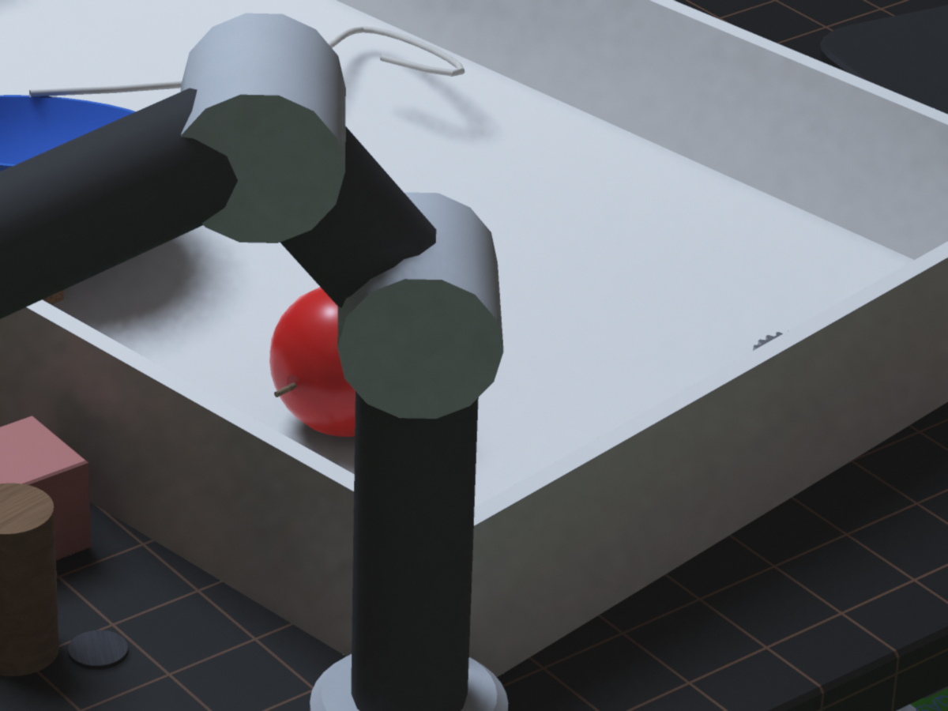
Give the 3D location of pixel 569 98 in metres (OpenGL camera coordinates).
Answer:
(0.046, 0.124, -1.673)

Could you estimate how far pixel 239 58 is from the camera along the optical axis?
3.541ft

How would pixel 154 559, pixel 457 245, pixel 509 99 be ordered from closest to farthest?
pixel 457 245 → pixel 154 559 → pixel 509 99

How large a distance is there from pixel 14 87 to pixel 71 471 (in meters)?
0.40

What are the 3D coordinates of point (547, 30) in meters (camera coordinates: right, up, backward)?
(0.036, 0.157, -1.666)

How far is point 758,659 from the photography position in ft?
4.25

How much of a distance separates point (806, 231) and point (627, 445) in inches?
12.41

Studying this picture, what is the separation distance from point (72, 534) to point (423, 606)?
21.7cm

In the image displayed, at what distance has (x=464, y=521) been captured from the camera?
1.16m

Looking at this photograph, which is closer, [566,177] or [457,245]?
[457,245]

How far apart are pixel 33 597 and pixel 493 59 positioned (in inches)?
20.83

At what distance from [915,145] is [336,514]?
393 mm

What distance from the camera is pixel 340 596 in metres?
1.28

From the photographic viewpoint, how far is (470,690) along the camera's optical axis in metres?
1.22

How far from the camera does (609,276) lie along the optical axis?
1.53m

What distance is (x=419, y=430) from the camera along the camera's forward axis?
1132 mm

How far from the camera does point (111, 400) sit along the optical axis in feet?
4.38

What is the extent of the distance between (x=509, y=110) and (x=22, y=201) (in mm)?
648

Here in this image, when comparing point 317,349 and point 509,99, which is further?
point 509,99

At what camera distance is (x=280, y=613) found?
1.31 meters

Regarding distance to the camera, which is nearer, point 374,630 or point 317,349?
point 374,630

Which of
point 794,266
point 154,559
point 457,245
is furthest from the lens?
point 794,266

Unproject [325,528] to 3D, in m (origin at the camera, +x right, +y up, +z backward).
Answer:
(-0.055, -0.064, -1.269)
